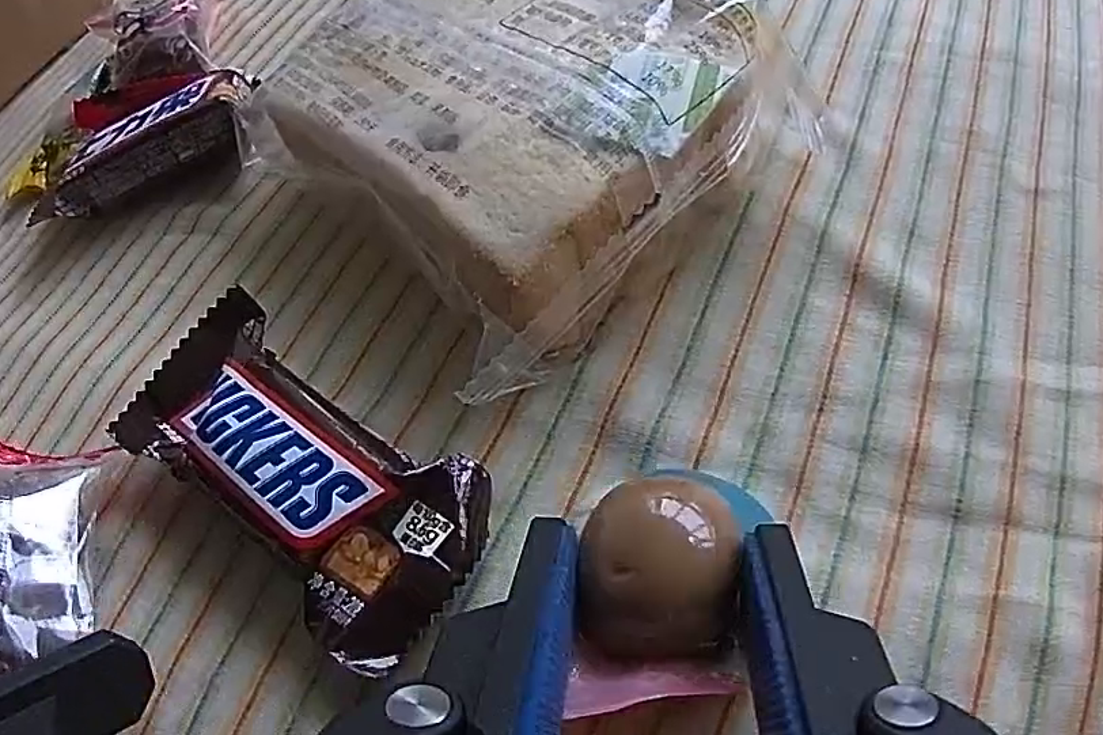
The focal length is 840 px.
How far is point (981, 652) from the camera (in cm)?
11.9
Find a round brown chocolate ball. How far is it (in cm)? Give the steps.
Location: (662, 541)
Opposite edges: (660, 477), (660, 658)
Span in pixels = 658 - 477 = 181 px
Actual span ~ 2.7 cm
Depth = focal length * actual span / span in pixels = 840 * 2.7 / 181 = 12.5 cm
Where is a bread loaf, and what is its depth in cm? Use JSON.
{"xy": [534, 93], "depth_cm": 15.7}
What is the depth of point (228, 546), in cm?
14.3
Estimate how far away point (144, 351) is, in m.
0.176
